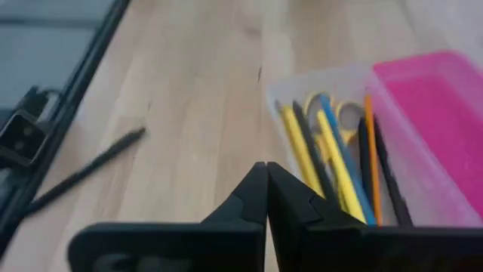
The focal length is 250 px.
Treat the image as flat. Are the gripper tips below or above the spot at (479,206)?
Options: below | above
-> above
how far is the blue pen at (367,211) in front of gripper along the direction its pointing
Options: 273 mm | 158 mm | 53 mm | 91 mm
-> 91 mm
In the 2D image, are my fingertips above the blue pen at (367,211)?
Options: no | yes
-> yes
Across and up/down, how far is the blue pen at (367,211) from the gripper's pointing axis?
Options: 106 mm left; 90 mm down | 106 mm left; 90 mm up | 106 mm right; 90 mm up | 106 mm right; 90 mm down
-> 106 mm right; 90 mm down
